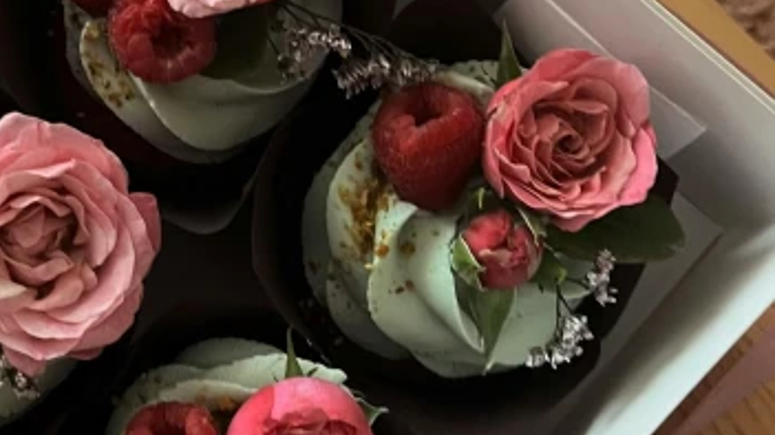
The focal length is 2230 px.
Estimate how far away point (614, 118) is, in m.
0.451
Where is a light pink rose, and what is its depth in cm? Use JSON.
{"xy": [36, 241], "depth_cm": 42.7}
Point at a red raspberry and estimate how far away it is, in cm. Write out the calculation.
Position in the image: (429, 142)
Edge pixels: (425, 85), (433, 208)
Apparent size = sqrt((433 - 425)**2 + (208 - 85)**2) = 123 px
Actual size ~ 2.6 cm
Depth = focal length * actual size / apparent size = 2230 * 2.6 / 123 = 47.1 cm
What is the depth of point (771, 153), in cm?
46.3
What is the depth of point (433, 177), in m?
0.465
